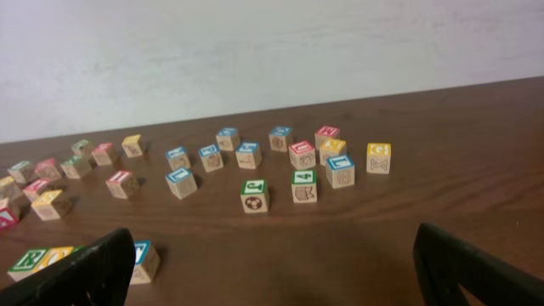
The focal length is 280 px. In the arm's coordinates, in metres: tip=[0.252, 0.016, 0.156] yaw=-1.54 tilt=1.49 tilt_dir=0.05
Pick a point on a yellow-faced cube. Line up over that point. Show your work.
Yellow-faced cube: at (333, 147)
Going straight down, the gripper lands: below the picture
Gap right in the picture ≈ 0.069 m
Gap up in the picture ≈ 0.284 m
Picture right, in the arm's axes = (cos(yaw), sin(yaw)) = (cos(-1.54), sin(-1.54)) = (0.031, -1.000)
Picture up, in the arm's axes = (-sin(yaw), cos(yaw)) = (1.000, 0.031)
Move = gap right × picture right + gap up × picture up = 0.069 × (0.031, -1.000) + 0.284 × (1.000, 0.031) = (0.286, -0.060) m
Goal = tip + move = (0.252, 0.016) + (0.286, -0.060) = (0.538, -0.044) m
Length of the move = √(0.286² + (-0.060)²) = 0.292 m
Lined up to begin with (within 0.02 m)? 0.292 ≥ 0.02, so no
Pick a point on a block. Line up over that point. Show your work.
Block: at (378, 150)
Going straight down, the gripper lands: below the picture
Gap right in the picture ≈ 0.125 m
Gap up in the picture ≈ 0.262 m
Picture right, in the arm's axes = (cos(yaw), sin(yaw)) = (cos(-1.54), sin(-1.54)) = (0.031, -1.000)
Picture up, in the arm's axes = (-sin(yaw), cos(yaw)) = (1.000, 0.031)
Move = gap right × picture right + gap up × picture up = 0.125 × (0.031, -1.000) + 0.262 × (1.000, 0.031) = (0.266, -0.117) m
Goal = tip + move = (0.252, 0.016) + (0.266, -0.117) = (0.518, -0.101) m
Length of the move = √(0.266² + (-0.117)²) = 0.291 m
Lined up to begin with (within 0.02 m)? 0.291 ≥ 0.02, so no
